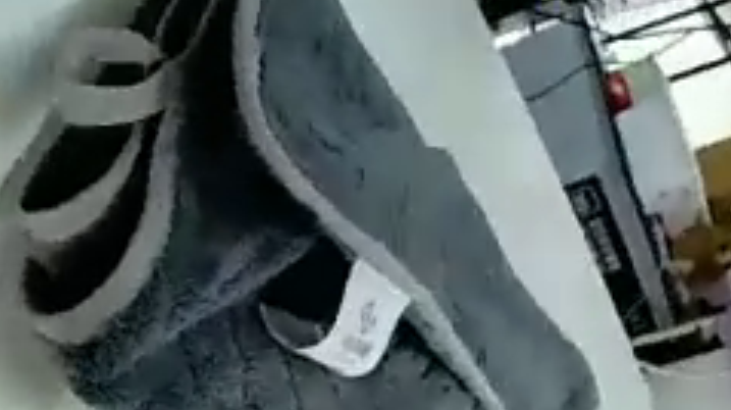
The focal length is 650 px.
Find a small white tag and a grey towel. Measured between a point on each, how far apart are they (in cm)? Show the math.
Small white tag: at (353, 347), depth ≈ 16.6 cm
Grey towel: at (230, 148), depth ≈ 14.8 cm
Difference in the image plane ≈ 5.9 cm
Depth difference = 16.6 - 14.8 = 1.8 cm
Distance = √(difference in the image plane² + depth difference²) = √(5.9² + 1.8²) = 6.2 cm
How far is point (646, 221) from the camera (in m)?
2.342
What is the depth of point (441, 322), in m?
0.196
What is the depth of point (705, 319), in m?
2.321
